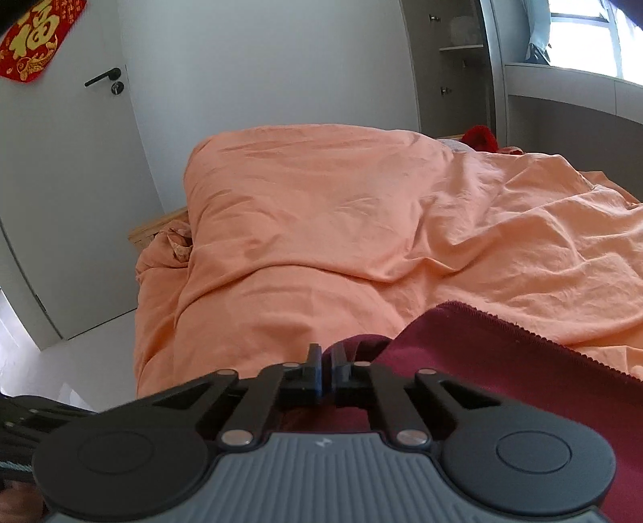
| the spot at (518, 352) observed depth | 6.0in |
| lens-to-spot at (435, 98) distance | 64.6in |
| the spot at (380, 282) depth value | 12.0in |
